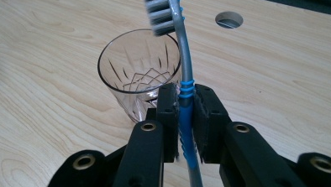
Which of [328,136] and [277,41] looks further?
[277,41]

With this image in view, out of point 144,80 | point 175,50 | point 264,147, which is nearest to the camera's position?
point 264,147

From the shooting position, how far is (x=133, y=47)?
0.199m

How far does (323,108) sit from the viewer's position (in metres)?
0.228

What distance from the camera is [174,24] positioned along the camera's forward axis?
0.088 metres

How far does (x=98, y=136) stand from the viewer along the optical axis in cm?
23.9

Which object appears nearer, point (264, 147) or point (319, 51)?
point (264, 147)

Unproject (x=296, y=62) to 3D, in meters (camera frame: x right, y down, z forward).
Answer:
(0.197, -0.047, 0.269)

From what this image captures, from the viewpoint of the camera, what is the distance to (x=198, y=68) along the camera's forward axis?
11.04 inches

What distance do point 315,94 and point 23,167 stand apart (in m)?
0.387

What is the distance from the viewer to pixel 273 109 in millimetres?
233

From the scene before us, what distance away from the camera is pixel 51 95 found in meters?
0.281

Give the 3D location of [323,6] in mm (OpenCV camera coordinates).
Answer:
(1151, -635, 1292)

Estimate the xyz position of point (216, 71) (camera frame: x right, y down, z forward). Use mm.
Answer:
(77, -33, 274)

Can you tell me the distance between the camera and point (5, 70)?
0.322 meters

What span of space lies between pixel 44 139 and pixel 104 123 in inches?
3.24

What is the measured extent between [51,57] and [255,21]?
1.211 ft

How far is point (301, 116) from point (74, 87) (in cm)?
32.1

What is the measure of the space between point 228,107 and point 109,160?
0.670 ft

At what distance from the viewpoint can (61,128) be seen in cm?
25.0

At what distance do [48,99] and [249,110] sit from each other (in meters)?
0.290

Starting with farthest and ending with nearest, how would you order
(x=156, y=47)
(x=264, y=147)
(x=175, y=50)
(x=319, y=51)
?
(x=319, y=51)
(x=156, y=47)
(x=175, y=50)
(x=264, y=147)

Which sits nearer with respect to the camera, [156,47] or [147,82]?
[156,47]
